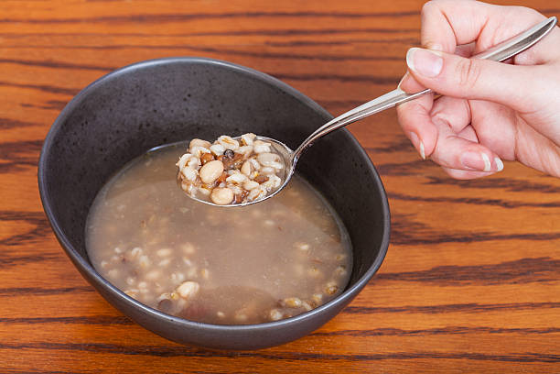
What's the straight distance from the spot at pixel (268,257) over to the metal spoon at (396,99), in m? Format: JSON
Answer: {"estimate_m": 0.088}
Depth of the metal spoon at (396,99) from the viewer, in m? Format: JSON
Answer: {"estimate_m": 0.392}
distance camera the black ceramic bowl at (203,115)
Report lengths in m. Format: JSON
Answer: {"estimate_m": 0.447}
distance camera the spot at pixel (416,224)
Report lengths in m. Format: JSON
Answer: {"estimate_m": 0.428}
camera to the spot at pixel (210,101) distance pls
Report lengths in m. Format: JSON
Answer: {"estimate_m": 0.441}
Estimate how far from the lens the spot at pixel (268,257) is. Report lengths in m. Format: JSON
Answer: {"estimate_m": 0.402}
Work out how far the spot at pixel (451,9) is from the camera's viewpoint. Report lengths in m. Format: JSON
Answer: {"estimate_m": 0.425}
